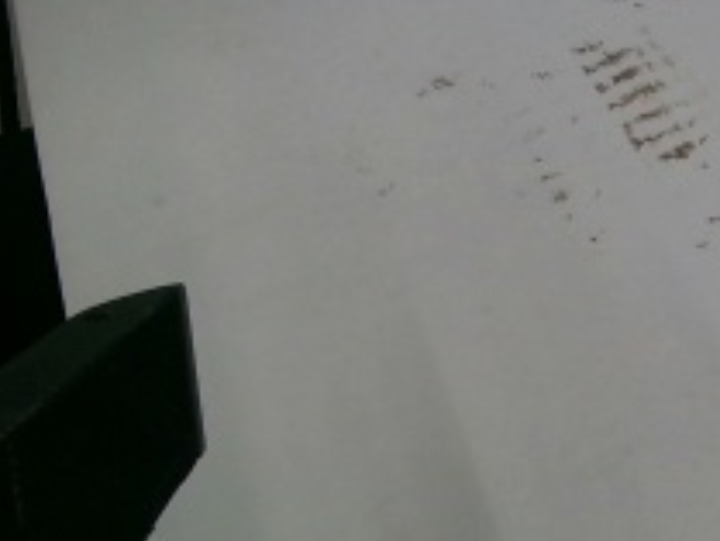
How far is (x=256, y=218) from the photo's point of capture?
11.66 inches

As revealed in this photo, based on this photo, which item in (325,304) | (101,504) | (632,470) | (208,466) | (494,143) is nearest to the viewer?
(101,504)

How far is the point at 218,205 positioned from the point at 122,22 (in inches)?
4.52

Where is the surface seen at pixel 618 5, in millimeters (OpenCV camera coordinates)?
(119, -123, 331)

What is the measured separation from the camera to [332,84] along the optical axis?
1.066ft

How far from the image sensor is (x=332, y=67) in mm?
330

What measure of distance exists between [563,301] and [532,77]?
0.108 metres

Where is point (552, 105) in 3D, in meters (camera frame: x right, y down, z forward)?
(0.081, -0.070, 0.306)

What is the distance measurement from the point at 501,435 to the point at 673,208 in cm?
11.3

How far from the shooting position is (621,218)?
0.906 feet

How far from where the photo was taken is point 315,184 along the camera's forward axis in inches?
11.84

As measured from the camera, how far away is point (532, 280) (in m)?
0.268

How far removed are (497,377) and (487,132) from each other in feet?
0.349

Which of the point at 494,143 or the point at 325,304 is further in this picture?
the point at 494,143

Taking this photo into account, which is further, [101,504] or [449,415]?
[449,415]

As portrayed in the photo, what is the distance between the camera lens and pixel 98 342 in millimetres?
84

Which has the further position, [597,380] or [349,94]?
[349,94]

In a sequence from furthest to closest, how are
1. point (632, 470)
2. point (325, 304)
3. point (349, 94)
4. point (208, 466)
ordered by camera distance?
point (349, 94)
point (325, 304)
point (208, 466)
point (632, 470)

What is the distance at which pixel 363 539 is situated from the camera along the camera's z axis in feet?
0.767

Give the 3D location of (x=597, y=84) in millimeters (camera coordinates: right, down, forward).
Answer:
(102, -80, 309)

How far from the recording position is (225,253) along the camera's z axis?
0.953 ft

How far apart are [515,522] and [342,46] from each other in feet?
0.702

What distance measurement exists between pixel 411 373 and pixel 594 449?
0.217ft
